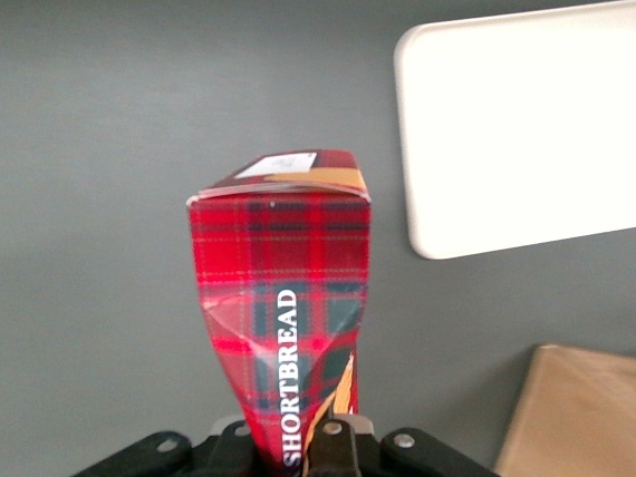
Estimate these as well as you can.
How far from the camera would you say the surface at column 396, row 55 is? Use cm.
47.8 cm
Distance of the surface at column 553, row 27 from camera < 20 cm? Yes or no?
no
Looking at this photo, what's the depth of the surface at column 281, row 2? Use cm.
45.7 cm
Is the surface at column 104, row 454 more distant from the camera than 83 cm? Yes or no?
no
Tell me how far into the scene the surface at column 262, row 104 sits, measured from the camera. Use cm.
47.8 cm
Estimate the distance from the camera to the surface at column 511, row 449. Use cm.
58.9 cm
